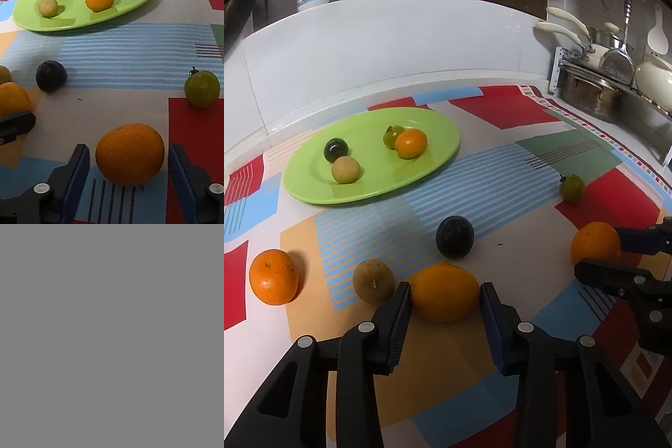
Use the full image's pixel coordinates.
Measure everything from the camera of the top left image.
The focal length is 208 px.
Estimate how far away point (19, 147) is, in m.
0.15
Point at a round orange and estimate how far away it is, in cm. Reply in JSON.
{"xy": [130, 152], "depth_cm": 10.2}
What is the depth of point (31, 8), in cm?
26.4
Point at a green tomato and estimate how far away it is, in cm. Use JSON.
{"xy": [202, 87], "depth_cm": 14.2}
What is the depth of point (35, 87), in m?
0.18
